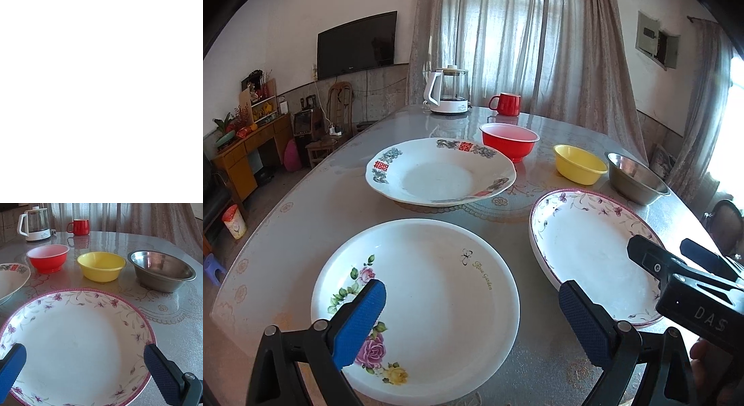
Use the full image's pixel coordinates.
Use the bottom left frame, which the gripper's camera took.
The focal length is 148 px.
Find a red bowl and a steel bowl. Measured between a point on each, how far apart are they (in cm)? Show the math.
Red bowl: pixel (48, 260), depth: about 33.4 cm
Steel bowl: pixel (161, 270), depth: about 34.9 cm
Difference in the image plane: about 28.9 cm
Depth difference = 34.9 - 33.4 = 1.5 cm
Total distance = sqrt(difference in the image plane^2 + depth difference^2) = sqrt(28.9^2 + 1.5^2) = 28.9 cm
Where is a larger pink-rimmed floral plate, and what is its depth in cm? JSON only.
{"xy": [76, 349], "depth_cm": 18.7}
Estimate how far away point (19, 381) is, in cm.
13.9
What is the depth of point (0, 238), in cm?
189.8
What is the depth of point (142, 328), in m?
0.192
